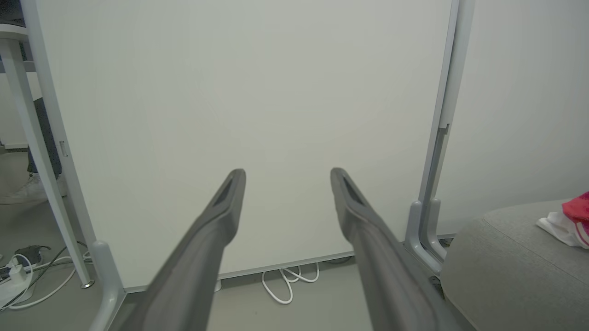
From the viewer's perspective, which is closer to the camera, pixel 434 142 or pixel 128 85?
pixel 128 85

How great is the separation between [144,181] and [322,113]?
1.598 feet

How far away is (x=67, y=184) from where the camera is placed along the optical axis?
514 millimetres

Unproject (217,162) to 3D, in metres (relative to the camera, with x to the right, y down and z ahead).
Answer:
(-0.199, 0.013, 0.582)

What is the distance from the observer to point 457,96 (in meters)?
0.681

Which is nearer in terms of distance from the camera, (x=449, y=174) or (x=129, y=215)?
(x=129, y=215)

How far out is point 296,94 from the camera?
575 mm

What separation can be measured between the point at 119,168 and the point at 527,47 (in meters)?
1.216

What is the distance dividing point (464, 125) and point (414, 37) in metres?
0.341

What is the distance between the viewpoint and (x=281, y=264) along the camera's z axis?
0.724 m

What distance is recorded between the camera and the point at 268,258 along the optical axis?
706 mm

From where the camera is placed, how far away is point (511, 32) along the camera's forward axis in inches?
25.17

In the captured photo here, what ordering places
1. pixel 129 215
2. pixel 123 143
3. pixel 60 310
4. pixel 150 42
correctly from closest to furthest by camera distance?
1. pixel 150 42
2. pixel 123 143
3. pixel 129 215
4. pixel 60 310

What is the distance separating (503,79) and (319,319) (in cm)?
92.5

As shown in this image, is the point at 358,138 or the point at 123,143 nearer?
the point at 123,143

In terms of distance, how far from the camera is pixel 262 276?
0.767 m

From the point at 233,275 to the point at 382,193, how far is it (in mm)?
540

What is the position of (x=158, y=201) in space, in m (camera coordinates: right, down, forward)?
(-0.354, 0.113, 0.577)

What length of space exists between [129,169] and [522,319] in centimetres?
87.1

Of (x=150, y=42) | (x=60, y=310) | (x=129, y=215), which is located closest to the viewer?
(x=150, y=42)

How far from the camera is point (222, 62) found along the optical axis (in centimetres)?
51.6

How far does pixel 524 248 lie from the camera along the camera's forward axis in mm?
409

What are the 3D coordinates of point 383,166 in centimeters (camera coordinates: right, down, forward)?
(27.5, 2.7, 70.1)
